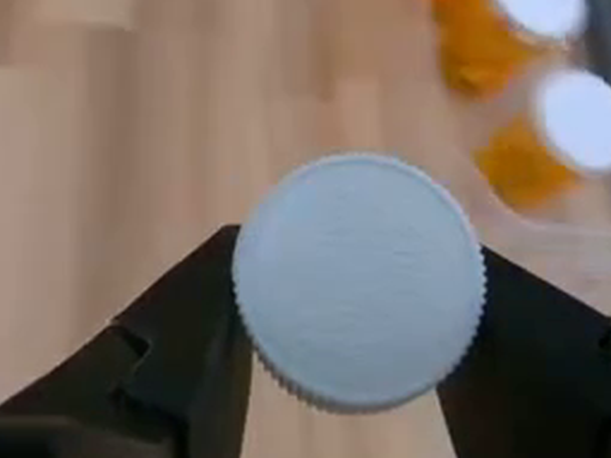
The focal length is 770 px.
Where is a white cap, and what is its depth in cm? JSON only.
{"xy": [360, 264], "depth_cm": 8.1}
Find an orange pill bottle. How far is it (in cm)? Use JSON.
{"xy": [569, 142], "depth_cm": 32.1}
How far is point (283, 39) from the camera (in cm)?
38.4
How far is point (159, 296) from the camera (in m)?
0.081
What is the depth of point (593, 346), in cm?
7.0
